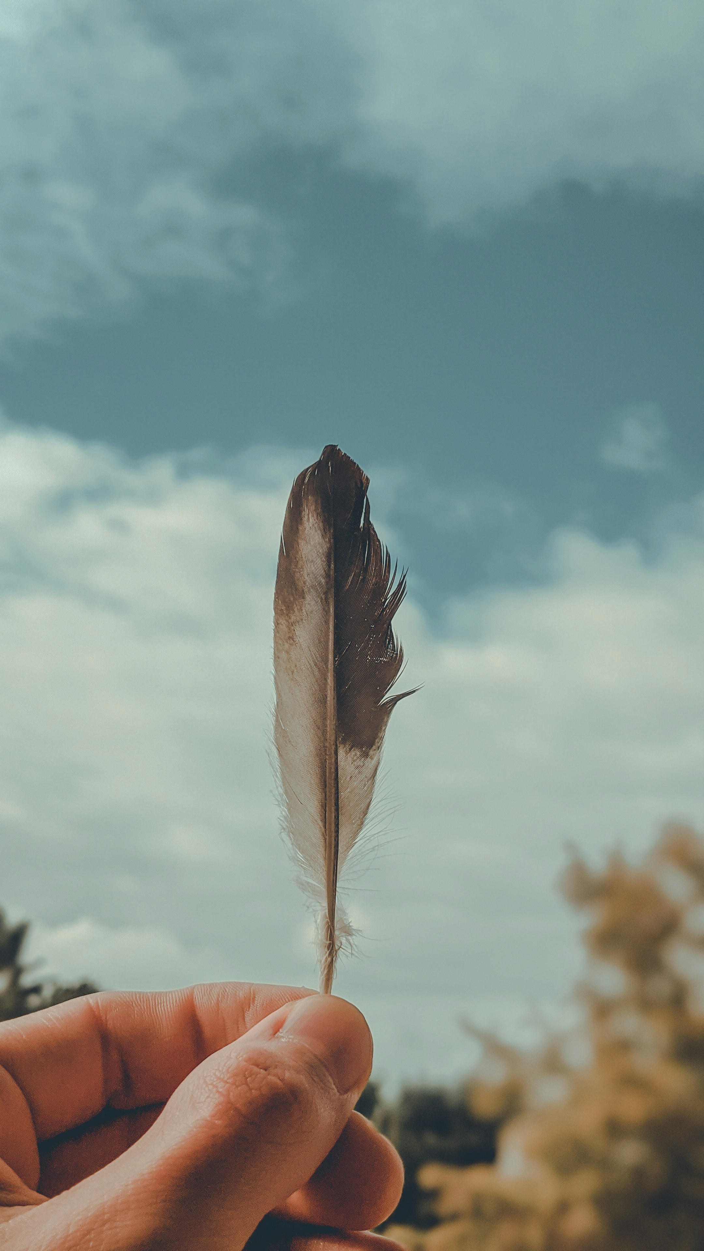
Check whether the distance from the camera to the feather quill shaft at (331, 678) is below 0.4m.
yes
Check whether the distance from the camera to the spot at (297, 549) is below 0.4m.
yes
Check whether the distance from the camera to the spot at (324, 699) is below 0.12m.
no
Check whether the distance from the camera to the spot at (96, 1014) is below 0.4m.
yes
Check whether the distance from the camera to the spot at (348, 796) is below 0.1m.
no
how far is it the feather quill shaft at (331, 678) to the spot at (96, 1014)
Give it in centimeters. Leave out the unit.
7.2
